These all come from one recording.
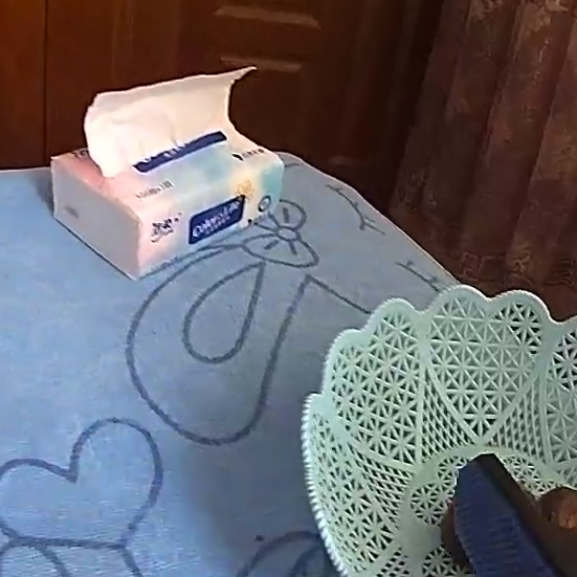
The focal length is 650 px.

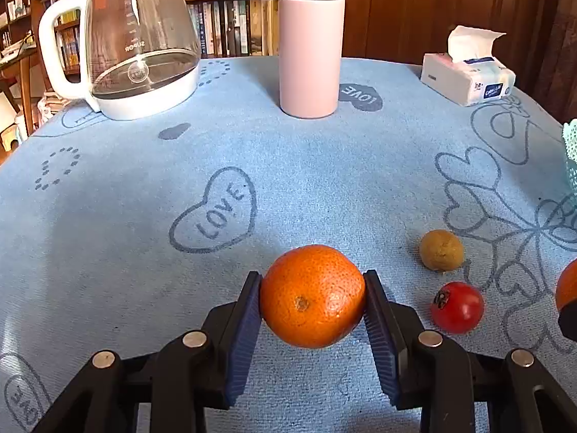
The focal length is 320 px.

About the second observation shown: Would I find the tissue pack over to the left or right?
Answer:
Right
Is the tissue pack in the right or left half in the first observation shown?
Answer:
Left
